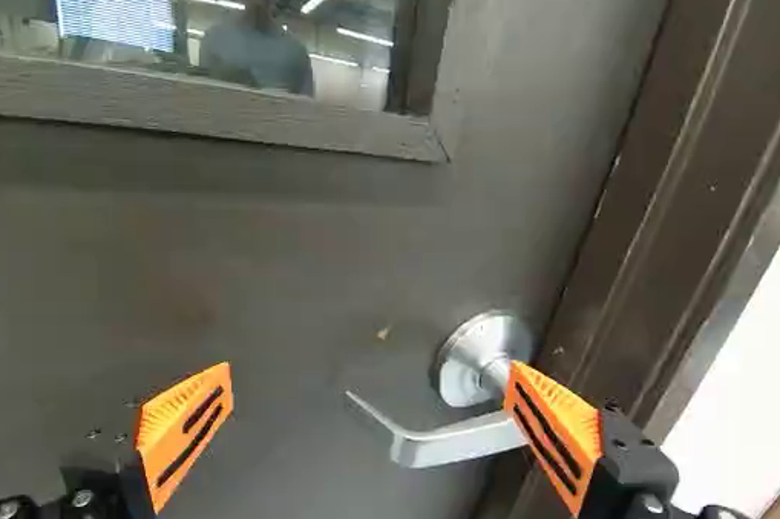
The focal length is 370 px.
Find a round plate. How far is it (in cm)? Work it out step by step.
Position in the image: (495, 334)
Edges: (441, 396), (519, 318)
Size in the image = sqrt((519 - 441)**2 + (396 - 318)**2) = 110 px
True size ~ 8.3 cm
Depth = focal length * true size / size in the image = 370 * 8.3 / 110 = 27.9 cm
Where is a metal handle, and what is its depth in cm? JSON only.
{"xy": [472, 366], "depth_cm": 27.2}
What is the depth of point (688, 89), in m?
0.215
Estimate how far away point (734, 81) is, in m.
0.198
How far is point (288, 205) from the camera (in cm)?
18.6
